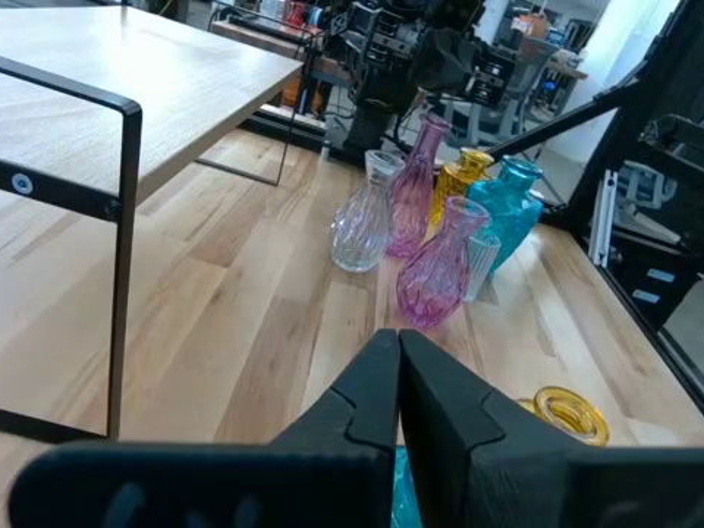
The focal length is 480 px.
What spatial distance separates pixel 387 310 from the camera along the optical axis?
1.403ft

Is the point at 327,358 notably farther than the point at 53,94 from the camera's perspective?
Yes

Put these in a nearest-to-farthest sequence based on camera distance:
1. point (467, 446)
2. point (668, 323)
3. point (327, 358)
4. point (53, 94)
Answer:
point (467, 446) → point (53, 94) → point (327, 358) → point (668, 323)

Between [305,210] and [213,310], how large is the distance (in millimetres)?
223

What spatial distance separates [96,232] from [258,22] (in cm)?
164.6

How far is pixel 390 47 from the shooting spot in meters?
0.531

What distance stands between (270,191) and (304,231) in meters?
0.092

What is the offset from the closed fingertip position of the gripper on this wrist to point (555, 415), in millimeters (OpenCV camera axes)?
(84, 52, 113)

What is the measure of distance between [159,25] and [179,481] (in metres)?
0.529

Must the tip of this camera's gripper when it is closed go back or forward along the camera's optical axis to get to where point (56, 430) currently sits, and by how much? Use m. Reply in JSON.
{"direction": "forward", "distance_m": 0.134}

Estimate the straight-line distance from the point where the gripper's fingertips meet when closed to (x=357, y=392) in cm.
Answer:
3.8

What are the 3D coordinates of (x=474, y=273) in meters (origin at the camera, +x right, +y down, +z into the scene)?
(0.121, 0.010, 0.466)

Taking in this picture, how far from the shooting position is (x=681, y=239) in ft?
2.703

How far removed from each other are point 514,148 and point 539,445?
72.2 centimetres

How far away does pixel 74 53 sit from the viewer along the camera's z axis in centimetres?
30.7

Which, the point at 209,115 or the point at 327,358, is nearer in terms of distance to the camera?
the point at 209,115

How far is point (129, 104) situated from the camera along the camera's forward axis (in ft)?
0.519

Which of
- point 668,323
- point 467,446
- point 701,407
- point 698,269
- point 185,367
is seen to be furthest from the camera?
point 668,323

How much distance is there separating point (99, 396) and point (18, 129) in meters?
0.150

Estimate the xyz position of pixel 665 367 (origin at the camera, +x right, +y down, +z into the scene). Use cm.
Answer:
(32.5, 10.8, 48.3)

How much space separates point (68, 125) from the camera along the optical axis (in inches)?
8.29

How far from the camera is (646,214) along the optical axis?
33.25 inches

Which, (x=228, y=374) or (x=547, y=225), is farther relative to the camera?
(x=547, y=225)

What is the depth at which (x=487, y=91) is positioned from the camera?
57.4cm

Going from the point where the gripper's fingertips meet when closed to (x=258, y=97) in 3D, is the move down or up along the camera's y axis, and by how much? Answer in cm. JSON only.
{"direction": "up", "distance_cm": 14.3}

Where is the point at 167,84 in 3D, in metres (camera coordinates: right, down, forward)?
(-0.119, -0.116, 0.309)

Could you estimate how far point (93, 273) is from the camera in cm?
35.4
